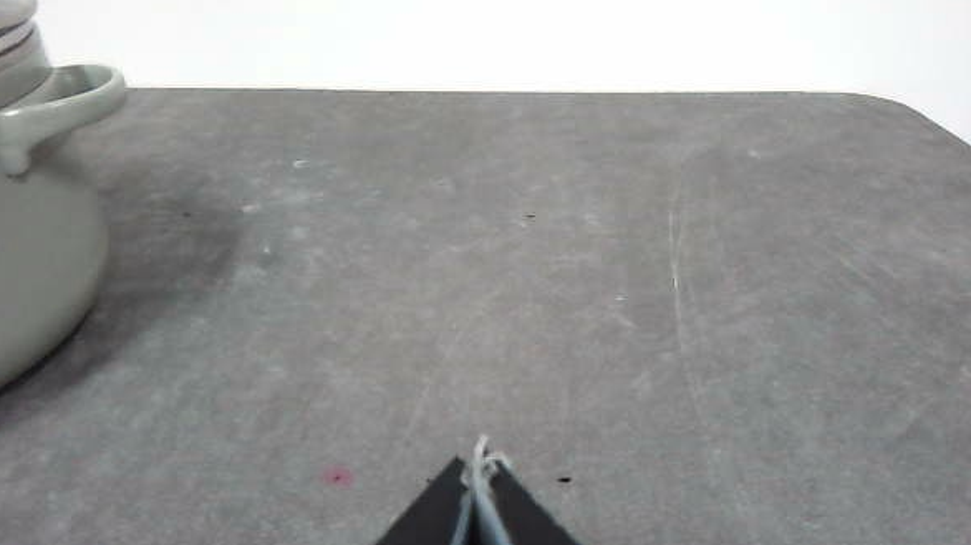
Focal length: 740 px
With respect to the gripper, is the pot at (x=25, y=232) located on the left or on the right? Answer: Left.
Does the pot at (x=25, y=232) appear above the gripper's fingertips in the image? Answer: Yes.
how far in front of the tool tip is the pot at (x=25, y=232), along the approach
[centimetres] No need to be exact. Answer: 19 cm.
